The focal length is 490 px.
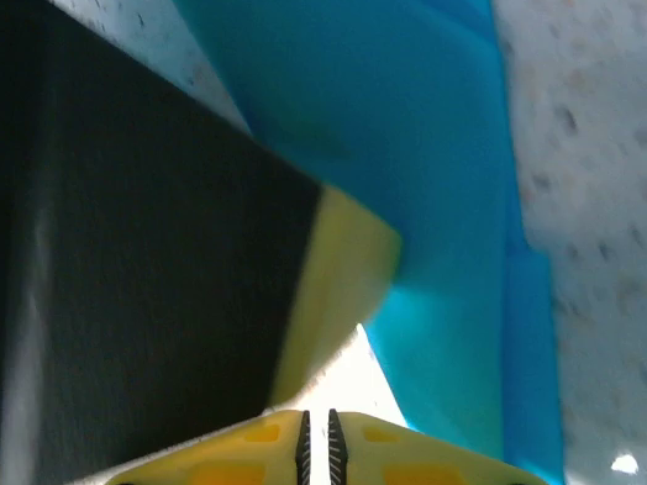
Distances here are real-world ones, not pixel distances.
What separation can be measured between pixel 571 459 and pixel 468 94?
7.1cm

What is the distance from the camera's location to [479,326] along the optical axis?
9.4 cm

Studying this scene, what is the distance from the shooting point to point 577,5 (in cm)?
7.6

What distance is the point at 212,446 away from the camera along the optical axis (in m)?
0.072

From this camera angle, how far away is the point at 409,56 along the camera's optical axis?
3.53 inches

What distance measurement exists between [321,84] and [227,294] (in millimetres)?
58

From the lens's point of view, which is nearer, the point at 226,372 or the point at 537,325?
the point at 226,372

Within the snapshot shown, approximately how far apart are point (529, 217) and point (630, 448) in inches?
1.76

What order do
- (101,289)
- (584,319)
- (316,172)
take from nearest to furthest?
(101,289) → (584,319) → (316,172)

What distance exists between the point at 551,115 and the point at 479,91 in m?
0.012

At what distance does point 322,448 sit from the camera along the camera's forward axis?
0.122 m

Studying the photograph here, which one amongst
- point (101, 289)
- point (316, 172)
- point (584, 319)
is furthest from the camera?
point (316, 172)

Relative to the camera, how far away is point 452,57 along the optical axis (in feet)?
0.281

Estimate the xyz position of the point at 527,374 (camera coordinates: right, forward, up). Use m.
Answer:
(0.039, 0.091, -0.025)

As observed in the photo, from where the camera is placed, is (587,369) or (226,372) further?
(587,369)

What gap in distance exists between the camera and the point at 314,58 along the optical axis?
10.0 cm

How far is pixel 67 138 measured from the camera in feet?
0.151

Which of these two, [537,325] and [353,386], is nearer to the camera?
[537,325]

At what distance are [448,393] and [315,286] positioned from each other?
53 mm

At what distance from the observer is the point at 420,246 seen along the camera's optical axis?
0.318 ft

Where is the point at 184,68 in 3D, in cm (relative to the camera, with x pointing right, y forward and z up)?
(-3.4, 11.7, 4.2)

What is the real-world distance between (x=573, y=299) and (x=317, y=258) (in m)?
0.050

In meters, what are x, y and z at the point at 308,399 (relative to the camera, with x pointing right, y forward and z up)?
(-0.004, 0.121, -0.039)
